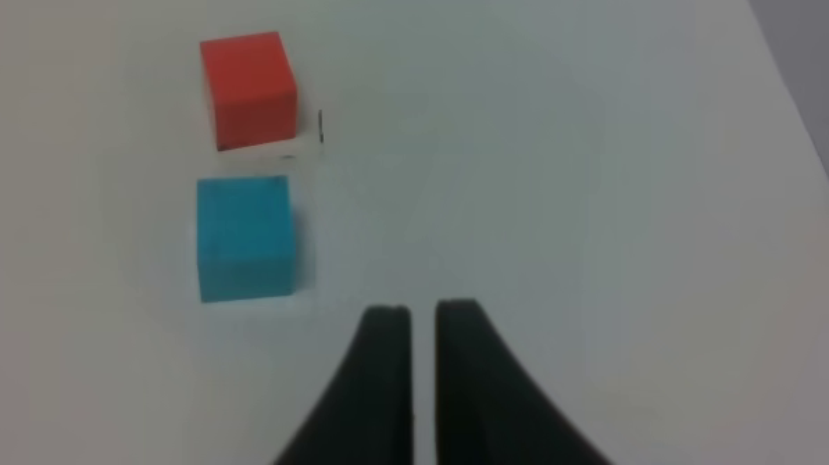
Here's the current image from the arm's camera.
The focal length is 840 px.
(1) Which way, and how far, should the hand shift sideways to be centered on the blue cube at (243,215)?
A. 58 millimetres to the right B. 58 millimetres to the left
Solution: B
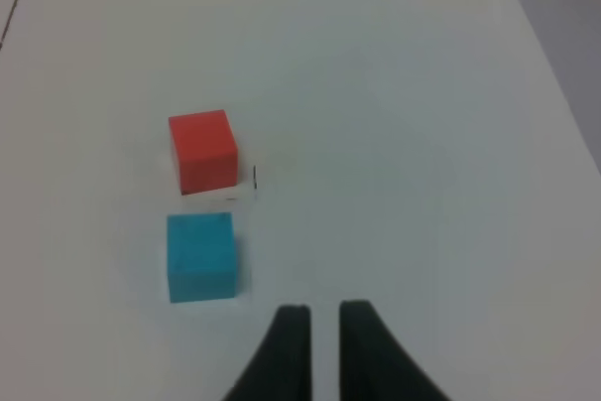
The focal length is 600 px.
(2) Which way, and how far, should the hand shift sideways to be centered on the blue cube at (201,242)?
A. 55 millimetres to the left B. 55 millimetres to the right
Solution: A
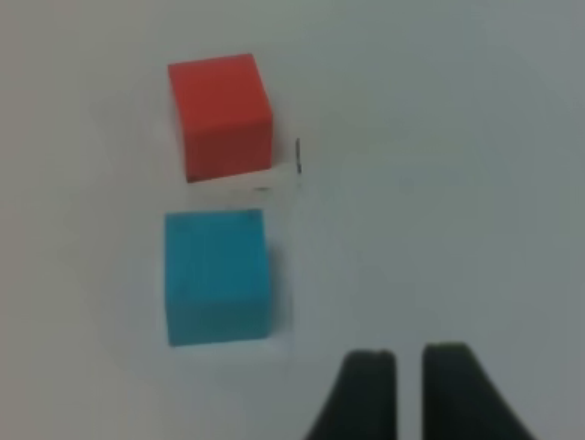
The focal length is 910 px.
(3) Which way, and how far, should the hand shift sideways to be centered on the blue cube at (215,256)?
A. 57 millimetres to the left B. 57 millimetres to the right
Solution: A
